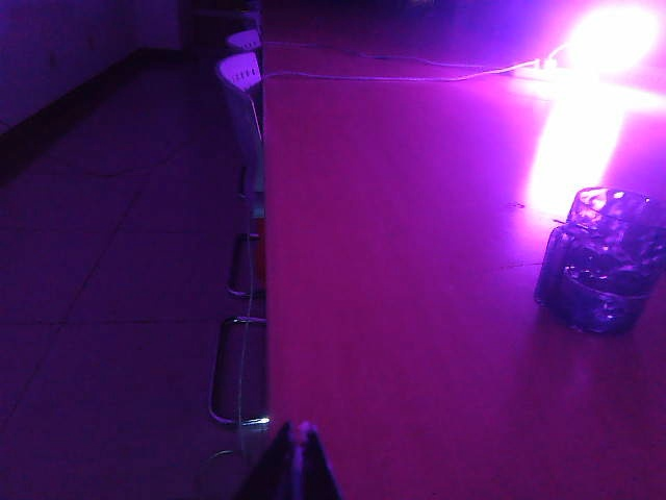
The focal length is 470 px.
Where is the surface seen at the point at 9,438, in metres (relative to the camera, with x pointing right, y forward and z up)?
(-0.866, 1.229, -0.487)

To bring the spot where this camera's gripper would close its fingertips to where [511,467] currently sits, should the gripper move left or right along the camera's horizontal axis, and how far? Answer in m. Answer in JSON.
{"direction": "right", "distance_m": 0.103}

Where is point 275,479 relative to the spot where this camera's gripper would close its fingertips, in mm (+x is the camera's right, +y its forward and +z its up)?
(-2, -16, 0)

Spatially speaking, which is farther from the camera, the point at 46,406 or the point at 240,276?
the point at 240,276

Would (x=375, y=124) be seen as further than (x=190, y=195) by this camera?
No

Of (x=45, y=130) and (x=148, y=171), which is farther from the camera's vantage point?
(x=45, y=130)

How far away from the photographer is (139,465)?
46.97 inches

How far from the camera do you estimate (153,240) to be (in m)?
2.162

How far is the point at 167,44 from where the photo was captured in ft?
17.322

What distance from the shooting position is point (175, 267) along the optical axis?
1.982 m

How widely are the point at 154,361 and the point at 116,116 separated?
291.9 centimetres

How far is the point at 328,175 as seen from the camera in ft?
2.135

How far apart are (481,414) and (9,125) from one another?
11.513 ft

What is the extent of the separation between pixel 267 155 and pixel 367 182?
6.62 inches

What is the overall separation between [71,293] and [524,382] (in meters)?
1.846

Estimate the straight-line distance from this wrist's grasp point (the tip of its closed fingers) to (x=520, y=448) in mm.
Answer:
223

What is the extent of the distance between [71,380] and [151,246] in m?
0.811

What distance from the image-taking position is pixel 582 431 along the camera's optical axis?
0.287 metres

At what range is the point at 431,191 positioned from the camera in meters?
0.627

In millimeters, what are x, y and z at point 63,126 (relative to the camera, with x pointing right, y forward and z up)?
(-2030, 3470, 912)

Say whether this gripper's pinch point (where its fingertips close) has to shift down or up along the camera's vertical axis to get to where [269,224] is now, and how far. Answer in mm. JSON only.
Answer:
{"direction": "up", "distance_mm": 67}

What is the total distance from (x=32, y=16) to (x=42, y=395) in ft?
9.488

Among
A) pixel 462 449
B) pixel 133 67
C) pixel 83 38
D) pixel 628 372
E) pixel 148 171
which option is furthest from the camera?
pixel 133 67

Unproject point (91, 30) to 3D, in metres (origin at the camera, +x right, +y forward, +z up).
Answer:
(-2.107, 3.983, 1.853)

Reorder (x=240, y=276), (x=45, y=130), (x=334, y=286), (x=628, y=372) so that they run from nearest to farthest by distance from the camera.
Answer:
(x=628, y=372)
(x=334, y=286)
(x=240, y=276)
(x=45, y=130)

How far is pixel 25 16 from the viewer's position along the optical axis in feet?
9.953

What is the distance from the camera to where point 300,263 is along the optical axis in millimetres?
437
